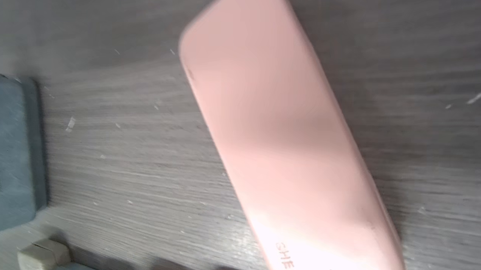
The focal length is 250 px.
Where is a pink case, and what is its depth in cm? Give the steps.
Pixel: (301, 179)
Endpoints: (228, 174), (345, 123)
Size in the image = sqrt((345 - 228)^2 + (174 - 123)^2) = 128 px
Actual size ≈ 6.9 cm
Distance = focal length * actual size / size in the image = 250 * 6.9 / 128 = 13.5 cm
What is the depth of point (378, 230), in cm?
11.4
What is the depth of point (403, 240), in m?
0.136
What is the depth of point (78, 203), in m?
0.311
